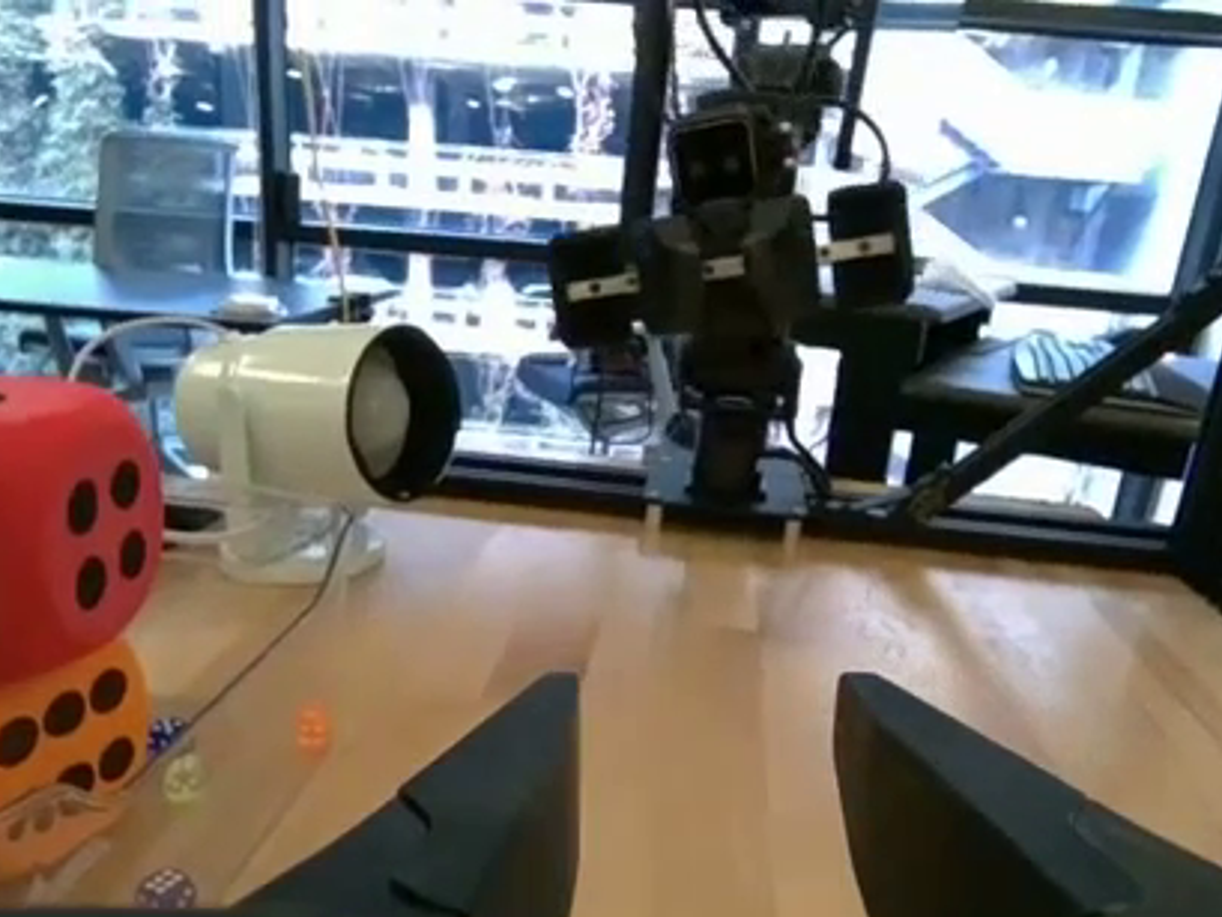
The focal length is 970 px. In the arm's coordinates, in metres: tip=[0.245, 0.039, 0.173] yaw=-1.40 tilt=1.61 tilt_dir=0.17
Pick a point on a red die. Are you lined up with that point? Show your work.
Red die: pixel (25, 452)
Where the gripper would land if lowered straight down: below the picture
Offset right in the picture ~ -0.188 m
Offset up in the picture ~ 0.189 m
Picture right, in the arm's axes = (cos(yaw), sin(yaw)) = (cos(-1.40), sin(-1.40)) = (0.170, -0.985)
Picture up, in the arm's axes = (-sin(yaw), cos(yaw)) = (0.985, 0.170)
Move = offset right * picture right + offset up * picture up = -0.188 * (0.170, -0.985) + 0.189 * (0.985, 0.170) = (0.154, 0.217) m
Goal = tip + move = (0.245, 0.039) + (0.154, 0.217) = (0.399, 0.256) m
Length of the move = sqrt(0.154**2 + 0.217**2) = 0.266 m
Lined up (within 0.02 m)? 0.266 >= 0.02, so no
